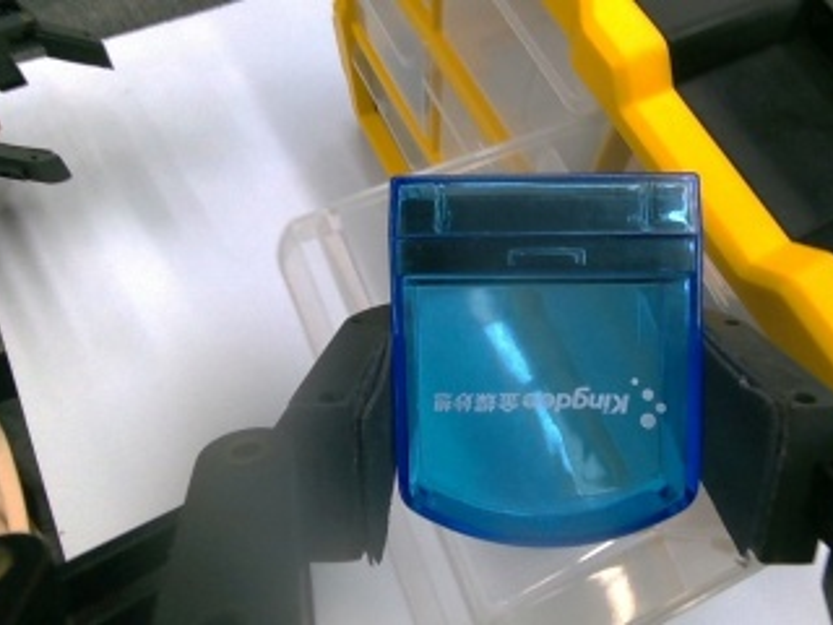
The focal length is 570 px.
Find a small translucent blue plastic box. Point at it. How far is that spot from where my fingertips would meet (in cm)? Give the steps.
Where the fingertips would meet: at (533, 345), depth ≈ 11.2 cm
Small translucent blue plastic box: at (545, 264), depth ≈ 7.8 cm
Forward = object depth - fingertip depth = 7.8 - 11.2 = -3.4 cm
Right of the fingertips ≈ -0.1 cm
Down from the fingertips ≈ -1.3 cm
Distance = sqrt(forward^2 + right^2 + down^2) = sqrt((-3.4)^2 + (-0.1)^2 + (-1.3)^2) = 3.6 cm
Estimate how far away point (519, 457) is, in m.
0.077
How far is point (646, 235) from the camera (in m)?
0.077
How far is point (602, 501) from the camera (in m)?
0.077
